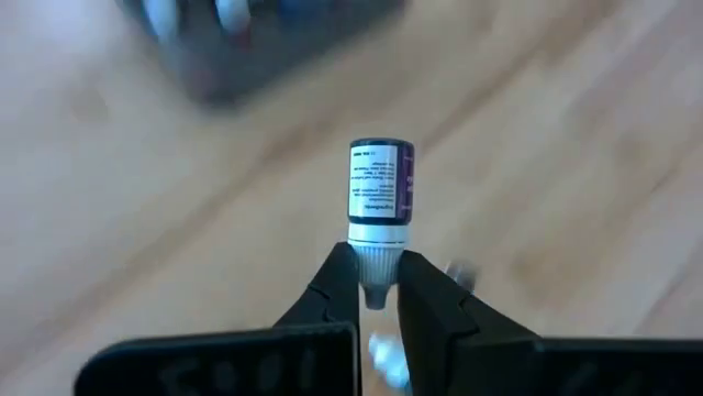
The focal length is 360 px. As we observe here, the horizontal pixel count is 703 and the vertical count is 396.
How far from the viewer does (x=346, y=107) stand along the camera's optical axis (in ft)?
0.83

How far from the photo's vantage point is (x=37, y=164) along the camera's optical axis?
0.20 metres

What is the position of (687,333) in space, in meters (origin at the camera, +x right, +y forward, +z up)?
(0.264, 0.280, -0.105)

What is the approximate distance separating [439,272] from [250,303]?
0.489 ft

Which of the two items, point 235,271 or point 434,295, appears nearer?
point 434,295

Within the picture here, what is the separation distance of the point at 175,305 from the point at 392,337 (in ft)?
0.41

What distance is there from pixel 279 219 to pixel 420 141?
11.8 cm

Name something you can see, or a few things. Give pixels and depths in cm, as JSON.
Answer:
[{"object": "white-capped bottle", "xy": [380, 196], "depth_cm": 9.4}]

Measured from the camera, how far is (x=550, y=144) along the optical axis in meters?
0.29

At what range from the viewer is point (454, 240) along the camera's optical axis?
0.818 ft

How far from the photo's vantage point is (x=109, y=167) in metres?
0.20

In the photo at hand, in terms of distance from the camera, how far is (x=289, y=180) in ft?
0.76

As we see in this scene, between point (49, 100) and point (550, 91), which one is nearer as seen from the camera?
point (49, 100)

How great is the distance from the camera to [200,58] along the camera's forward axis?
0.23m

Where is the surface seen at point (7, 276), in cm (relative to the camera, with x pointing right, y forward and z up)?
(-17.6, 17.8, -3.8)

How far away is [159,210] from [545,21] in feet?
1.20

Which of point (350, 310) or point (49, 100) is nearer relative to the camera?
point (350, 310)

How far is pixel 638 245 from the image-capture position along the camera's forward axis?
0.29 m
